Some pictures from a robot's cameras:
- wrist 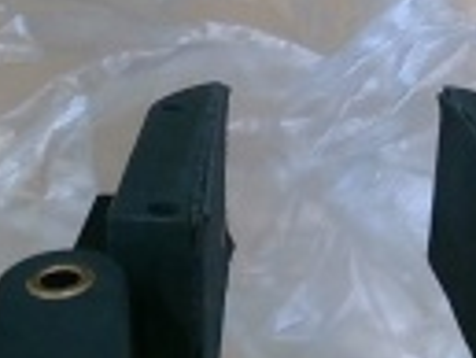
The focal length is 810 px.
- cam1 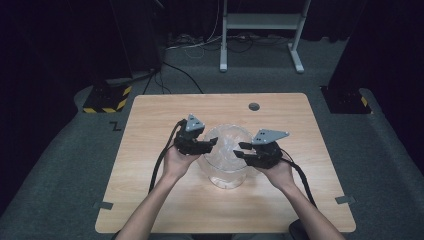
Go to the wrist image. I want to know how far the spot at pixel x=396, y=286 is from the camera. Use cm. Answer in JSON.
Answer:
{"value_cm": 25.0}
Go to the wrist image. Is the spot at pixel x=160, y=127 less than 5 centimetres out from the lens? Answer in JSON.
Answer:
{"value": false}
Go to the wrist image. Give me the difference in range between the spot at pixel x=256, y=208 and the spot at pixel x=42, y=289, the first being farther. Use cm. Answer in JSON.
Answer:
{"value_cm": 19.6}
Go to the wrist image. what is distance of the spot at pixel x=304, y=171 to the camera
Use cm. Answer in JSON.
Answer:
{"value_cm": 27.5}
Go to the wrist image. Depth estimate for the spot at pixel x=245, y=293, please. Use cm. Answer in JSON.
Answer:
{"value_cm": 25.2}
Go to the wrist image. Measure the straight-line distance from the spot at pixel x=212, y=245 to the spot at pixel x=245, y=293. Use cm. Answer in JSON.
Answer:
{"value_cm": 17.1}
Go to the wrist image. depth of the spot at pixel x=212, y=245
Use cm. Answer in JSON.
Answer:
{"value_cm": 8.4}
